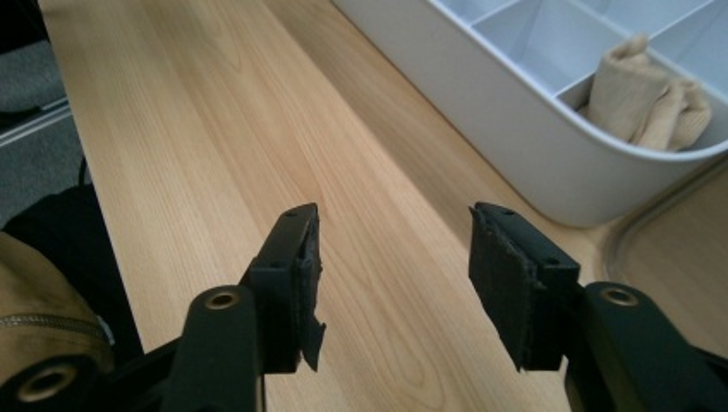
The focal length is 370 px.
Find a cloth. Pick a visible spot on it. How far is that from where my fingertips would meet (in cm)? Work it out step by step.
Where the fingertips would meet: at (392, 227), depth ≈ 11.2 cm
Cloth: at (648, 107), depth ≈ 16.4 cm
Ahead = object depth - fingertip depth = 16.4 - 11.2 = 5.2 cm
Right of the fingertips ≈ 11.7 cm
Down from the fingertips ≈ -5.0 cm
Distance = sqrt(ahead^2 + right^2 + down^2) = sqrt(5.2^2 + 11.7^2 + (-5.0)^2) = 13.7 cm
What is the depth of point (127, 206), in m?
0.239
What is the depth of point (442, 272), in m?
0.201
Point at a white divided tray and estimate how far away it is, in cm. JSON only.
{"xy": [498, 57], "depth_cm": 15.7}
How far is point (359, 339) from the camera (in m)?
0.190
